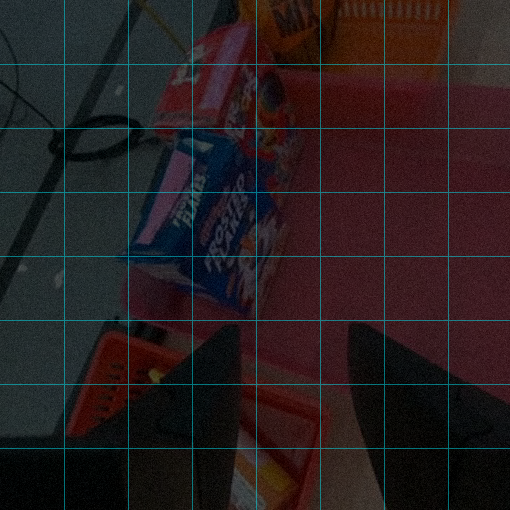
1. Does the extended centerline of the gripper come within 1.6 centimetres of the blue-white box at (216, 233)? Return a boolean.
False
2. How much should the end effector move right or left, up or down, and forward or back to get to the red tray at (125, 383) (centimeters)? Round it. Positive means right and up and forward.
[-9, -13, 17]
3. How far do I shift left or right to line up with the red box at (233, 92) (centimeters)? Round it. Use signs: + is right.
-2
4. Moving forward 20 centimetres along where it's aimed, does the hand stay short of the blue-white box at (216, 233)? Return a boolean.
False
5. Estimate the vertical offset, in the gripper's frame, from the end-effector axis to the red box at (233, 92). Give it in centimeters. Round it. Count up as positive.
6
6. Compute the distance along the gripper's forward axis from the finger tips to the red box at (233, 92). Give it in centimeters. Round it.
17
